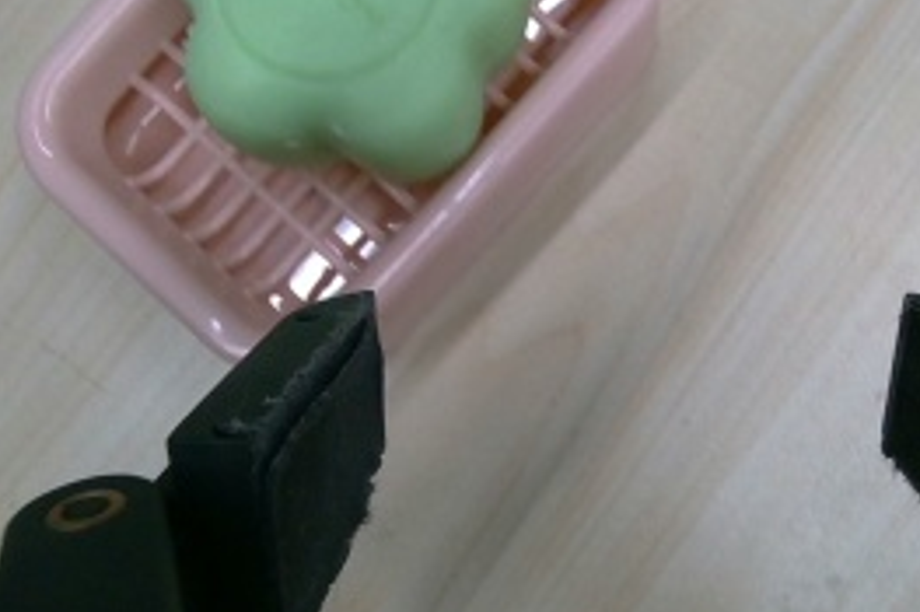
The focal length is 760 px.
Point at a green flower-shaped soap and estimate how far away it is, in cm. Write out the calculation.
Position in the image: (348, 15)
Edges: (190, 27), (526, 27)
Size in the image = 526 - 190 = 336 px
Real size ~ 5.9 cm
Distance from the camera = focal length * real size / size in the image = 760 * 5.9 / 336 = 13.3 cm
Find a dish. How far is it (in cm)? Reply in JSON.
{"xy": [582, 68], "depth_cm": 14.8}
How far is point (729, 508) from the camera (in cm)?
17.3
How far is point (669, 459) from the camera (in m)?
0.174
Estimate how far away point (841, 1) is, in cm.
18.0
